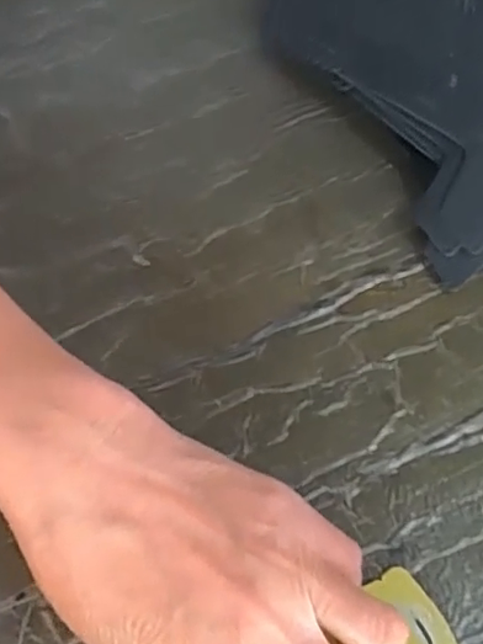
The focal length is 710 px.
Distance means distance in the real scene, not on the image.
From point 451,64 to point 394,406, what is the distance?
0.165 metres

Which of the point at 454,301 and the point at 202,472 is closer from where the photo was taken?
the point at 202,472

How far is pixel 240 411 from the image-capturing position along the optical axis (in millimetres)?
304

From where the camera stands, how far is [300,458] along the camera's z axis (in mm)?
295

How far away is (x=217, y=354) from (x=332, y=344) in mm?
51

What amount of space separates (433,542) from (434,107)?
0.196 meters

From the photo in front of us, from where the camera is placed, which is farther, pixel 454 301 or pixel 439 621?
pixel 454 301

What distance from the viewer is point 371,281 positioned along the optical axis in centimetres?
33.4

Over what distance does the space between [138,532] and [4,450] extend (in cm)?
4.6

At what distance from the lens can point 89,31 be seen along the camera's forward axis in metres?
0.408

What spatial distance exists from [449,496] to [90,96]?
271 mm

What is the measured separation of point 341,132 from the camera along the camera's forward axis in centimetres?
37.2

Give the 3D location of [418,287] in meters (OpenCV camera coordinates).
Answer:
(0.082, -0.016, 0.330)

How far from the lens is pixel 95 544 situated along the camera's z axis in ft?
0.662

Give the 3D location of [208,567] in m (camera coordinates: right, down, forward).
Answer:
(-0.009, 0.071, 0.204)

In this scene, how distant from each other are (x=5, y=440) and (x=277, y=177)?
209 millimetres

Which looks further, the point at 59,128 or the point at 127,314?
the point at 59,128

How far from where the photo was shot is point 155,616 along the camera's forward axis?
199 millimetres

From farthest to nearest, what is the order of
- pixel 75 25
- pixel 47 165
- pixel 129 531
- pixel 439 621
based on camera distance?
pixel 75 25 > pixel 47 165 > pixel 439 621 > pixel 129 531

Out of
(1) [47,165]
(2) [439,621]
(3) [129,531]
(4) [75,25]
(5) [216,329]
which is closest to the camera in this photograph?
(3) [129,531]

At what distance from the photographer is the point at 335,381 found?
1.017ft

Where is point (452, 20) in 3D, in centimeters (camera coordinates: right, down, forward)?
(10.0, -14.2, 34.1)

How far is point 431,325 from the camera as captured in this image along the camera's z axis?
32.1 centimetres
